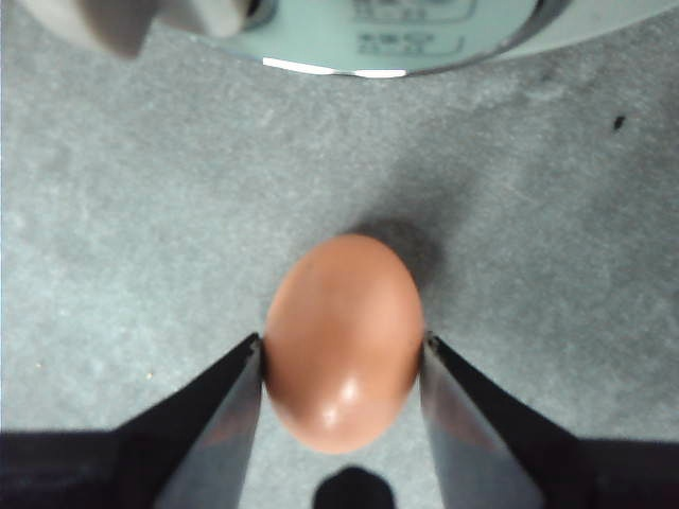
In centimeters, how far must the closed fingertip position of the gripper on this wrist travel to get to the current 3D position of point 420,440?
4.4

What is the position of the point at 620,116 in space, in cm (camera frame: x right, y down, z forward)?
(7.7, -3.9, 13.6)

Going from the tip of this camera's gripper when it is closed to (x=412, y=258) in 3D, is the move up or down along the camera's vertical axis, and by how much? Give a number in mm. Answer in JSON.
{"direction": "up", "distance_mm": 24}

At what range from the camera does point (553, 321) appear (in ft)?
0.47

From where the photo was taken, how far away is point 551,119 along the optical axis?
139 mm

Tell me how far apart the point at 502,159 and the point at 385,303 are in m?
0.06

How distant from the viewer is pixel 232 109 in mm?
149

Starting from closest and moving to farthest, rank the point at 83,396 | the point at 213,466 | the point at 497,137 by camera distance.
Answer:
the point at 213,466 → the point at 497,137 → the point at 83,396

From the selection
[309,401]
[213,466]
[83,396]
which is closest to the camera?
[213,466]

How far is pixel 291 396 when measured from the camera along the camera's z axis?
112mm

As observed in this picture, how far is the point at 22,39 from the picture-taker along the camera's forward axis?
15.6 cm

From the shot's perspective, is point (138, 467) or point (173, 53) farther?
point (173, 53)

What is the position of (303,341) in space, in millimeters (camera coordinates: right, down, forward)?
(-10, 21, 112)

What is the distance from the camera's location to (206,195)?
0.501 feet

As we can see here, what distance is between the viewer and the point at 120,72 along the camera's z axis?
0.500 feet

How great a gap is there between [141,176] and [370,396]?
0.335 ft

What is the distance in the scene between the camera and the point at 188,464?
7.7cm

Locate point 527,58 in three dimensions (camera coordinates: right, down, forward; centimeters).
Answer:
(5.2, -5.6, 13.8)

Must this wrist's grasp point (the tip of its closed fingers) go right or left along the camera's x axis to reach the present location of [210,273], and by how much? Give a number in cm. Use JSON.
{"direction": "left", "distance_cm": 4.4}

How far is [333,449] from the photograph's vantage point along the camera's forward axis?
0.385 ft

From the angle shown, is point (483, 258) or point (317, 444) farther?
point (483, 258)

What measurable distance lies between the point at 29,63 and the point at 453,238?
148 mm

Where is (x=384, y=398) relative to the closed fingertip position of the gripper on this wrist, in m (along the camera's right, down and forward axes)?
(0.009, 0.008, -0.021)

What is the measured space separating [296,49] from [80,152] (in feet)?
0.35

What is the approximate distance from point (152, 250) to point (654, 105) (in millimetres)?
157

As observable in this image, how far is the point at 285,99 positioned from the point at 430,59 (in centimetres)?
7.4
